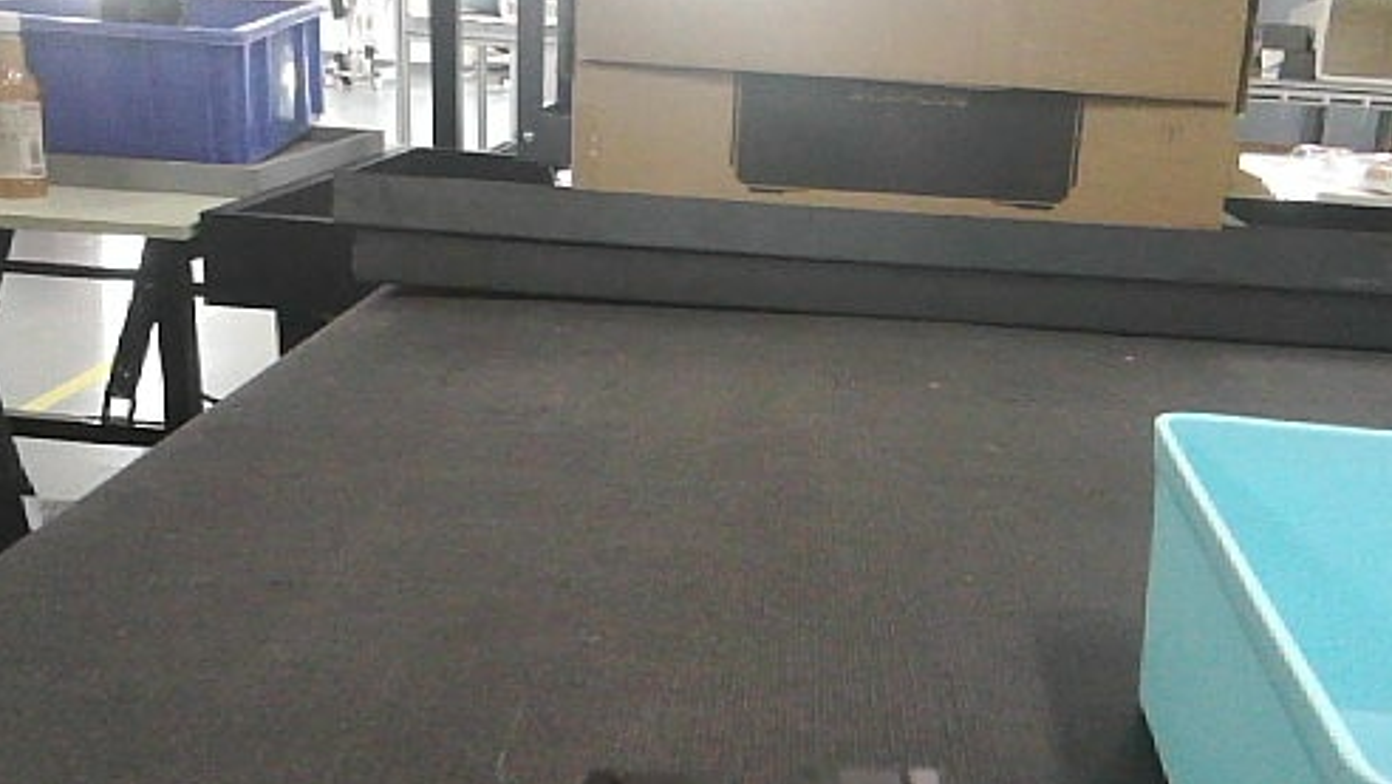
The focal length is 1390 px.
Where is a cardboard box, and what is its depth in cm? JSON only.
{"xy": [906, 46], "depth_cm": 98.2}
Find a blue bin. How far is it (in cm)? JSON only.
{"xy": [227, 86], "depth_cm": 142.0}
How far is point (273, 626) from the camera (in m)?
0.509
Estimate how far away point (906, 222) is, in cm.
96.9
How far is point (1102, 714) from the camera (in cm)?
47.7
